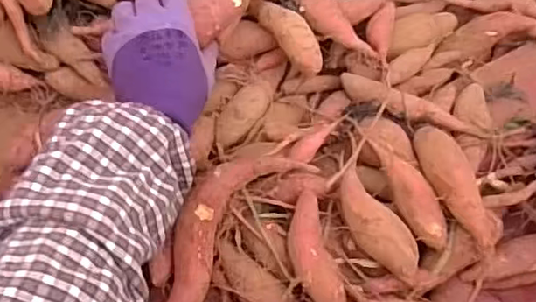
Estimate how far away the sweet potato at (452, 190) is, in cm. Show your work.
Endpoints: (420, 127), (497, 242)
Actual size ≈ 11.4 cm
Apparent size = √((497 − 420)² + (242 − 127)²) = 138 px
Focal length ≈ 610 px
Distance = focal length × actual size ÷ apparent size = 610 × 11.4 ÷ 138 = 50.4 cm
